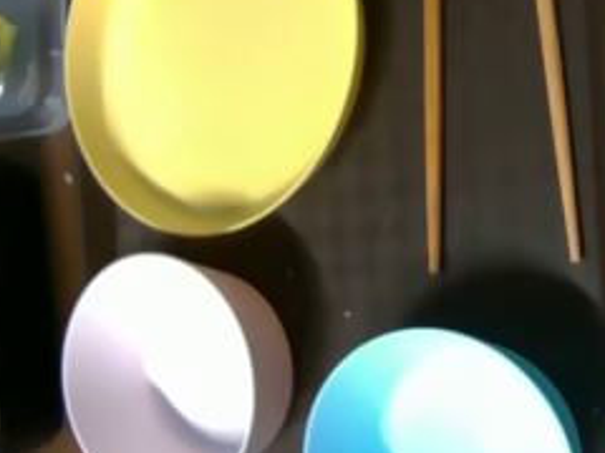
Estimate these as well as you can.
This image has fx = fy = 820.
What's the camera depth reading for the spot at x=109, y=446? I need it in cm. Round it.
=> 43 centimeters
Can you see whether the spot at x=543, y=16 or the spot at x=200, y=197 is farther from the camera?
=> the spot at x=200, y=197
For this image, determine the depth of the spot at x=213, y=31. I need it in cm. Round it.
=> 43 centimeters
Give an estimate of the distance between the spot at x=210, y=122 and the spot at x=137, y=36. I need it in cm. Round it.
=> 7 centimeters
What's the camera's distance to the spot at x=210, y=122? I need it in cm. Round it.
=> 43 centimeters
